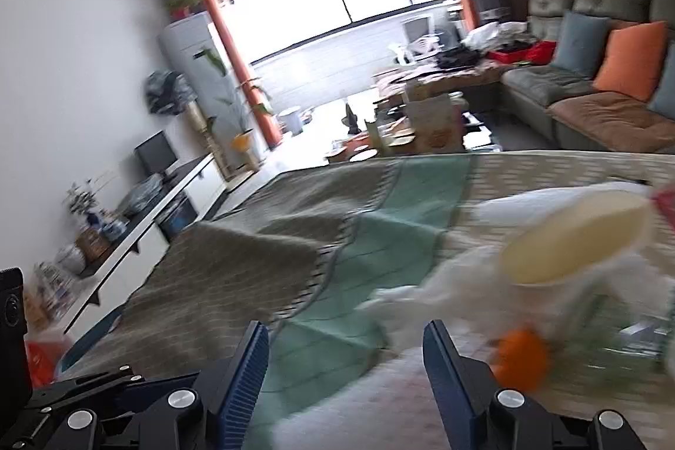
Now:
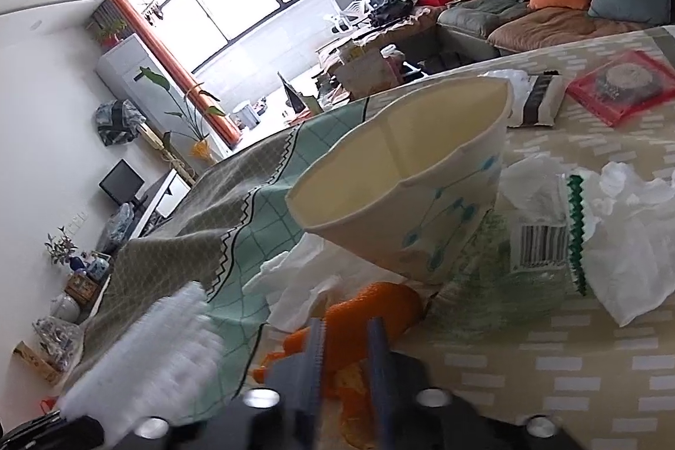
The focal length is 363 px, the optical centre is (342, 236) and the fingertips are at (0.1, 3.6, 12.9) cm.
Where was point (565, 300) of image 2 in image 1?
[645, 372]
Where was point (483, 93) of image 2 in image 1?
[625, 206]
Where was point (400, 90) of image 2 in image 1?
[504, 158]
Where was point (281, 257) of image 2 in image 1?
[408, 290]
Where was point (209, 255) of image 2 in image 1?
[300, 263]
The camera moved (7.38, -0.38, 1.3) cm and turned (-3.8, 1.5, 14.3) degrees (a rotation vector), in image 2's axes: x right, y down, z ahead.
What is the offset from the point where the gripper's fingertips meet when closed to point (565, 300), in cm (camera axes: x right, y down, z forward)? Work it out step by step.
Match in image 1: (645, 372)
Lens distortion: too large to triangulate
Depth by eye ~ 11.5 cm
Right of the camera ~ 8.3 cm
Down from the camera ~ 2.4 cm
Offset = (right, down, depth) - fingertips = (8.3, 2.4, 11.5) - (0.1, 3.6, 12.9) = (8.2, -1.2, -1.4) cm
Between the fingers? no
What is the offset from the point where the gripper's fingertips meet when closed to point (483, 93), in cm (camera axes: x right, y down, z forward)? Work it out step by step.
Match in image 1: (625, 206)
Lens distortion: too large to triangulate
Depth by eye ~ 11.5 cm
Right of the camera ~ 5.0 cm
Down from the camera ~ -5.1 cm
Offset = (right, down, depth) - fingertips = (5.0, -5.1, 11.5) - (0.1, 3.6, 12.9) = (4.9, -8.7, -1.4) cm
Between the fingers? no
